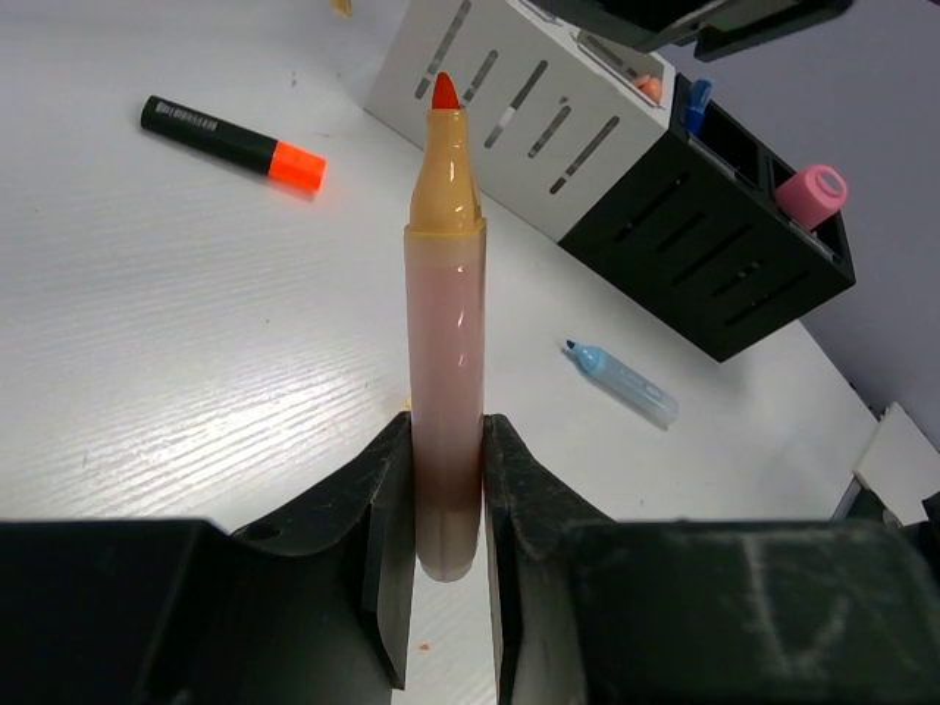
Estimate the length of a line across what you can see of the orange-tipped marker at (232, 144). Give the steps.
True size: about 2.2 cm
Opposite edges: (226, 161), (239, 127)
Size in the image = sqrt((239 - 226)^2 + (161 - 127)^2) = 36 px
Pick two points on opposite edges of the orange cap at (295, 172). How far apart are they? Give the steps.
True size: about 2.3 cm
Opposite edges: (291, 185), (303, 151)
Size in the image = sqrt((303 - 291)^2 + (185 - 151)^2) = 36 px
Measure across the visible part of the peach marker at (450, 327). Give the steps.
True size: about 1.4 cm
Opposite edges: (409, 327), (483, 327)
Size in the image = 483 - 409 = 74 px
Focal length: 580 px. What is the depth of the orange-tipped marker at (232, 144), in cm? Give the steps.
Distance = focal length * true size / size in the image = 580 * 2.2 / 36 = 35.4 cm
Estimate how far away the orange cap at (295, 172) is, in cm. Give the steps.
Distance = focal length * true size / size in the image = 580 * 2.3 / 36 = 37.1 cm
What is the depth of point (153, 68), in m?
0.355
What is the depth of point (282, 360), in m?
0.302
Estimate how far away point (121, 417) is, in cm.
24.9
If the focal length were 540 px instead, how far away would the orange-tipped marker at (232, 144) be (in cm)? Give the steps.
Distance = focal length * true size / size in the image = 540 * 2.2 / 36 = 33.0 cm
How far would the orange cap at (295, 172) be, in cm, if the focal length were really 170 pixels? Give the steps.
Distance = focal length * true size / size in the image = 170 * 2.3 / 36 = 10.9 cm
